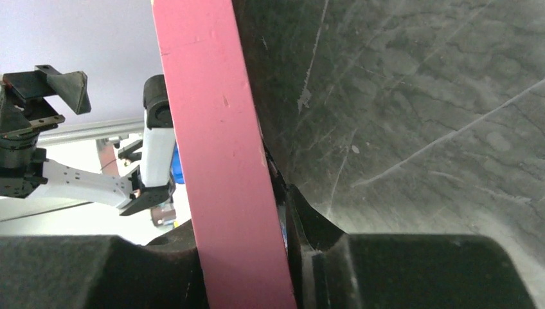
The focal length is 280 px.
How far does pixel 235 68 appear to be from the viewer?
0.237 feet

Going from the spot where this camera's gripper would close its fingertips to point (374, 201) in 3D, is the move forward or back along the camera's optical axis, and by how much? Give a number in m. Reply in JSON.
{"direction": "forward", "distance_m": 0.054}

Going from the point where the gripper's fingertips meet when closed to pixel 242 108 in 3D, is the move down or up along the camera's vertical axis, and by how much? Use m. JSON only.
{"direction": "up", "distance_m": 0.030}

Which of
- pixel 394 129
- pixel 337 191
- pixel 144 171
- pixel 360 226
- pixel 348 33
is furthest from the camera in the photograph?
pixel 144 171

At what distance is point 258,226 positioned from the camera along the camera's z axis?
0.221 feet

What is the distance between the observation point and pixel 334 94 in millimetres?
223

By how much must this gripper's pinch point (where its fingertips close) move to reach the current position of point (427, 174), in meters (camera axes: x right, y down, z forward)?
(0.090, -0.007, 0.007)

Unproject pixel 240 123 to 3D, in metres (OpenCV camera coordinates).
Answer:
(-0.009, -0.008, 0.071)

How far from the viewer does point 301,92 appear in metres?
0.272

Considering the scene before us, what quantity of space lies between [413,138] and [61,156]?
1.029 m

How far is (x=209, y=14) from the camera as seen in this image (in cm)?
7.4

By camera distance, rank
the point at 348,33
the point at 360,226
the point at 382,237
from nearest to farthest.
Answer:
1. the point at 382,237
2. the point at 348,33
3. the point at 360,226

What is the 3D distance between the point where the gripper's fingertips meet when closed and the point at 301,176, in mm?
161

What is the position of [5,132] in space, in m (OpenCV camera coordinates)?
(-0.353, -0.026, 0.358)

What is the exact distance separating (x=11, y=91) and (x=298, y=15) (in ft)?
1.422

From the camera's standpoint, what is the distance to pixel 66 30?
0.607 meters

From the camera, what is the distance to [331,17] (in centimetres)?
20.8

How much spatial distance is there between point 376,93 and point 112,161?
1.086 meters

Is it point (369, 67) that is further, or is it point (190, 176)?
point (369, 67)

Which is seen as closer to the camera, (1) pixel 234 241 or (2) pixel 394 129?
(1) pixel 234 241

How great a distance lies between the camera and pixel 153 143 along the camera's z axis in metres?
0.524

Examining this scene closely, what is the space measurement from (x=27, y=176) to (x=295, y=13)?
518 millimetres

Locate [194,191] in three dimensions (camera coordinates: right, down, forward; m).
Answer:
(-0.021, 0.009, 0.069)

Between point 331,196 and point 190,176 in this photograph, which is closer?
point 190,176

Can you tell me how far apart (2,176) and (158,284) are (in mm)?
571

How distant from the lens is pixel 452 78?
0.133m

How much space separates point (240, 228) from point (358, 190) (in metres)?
0.167
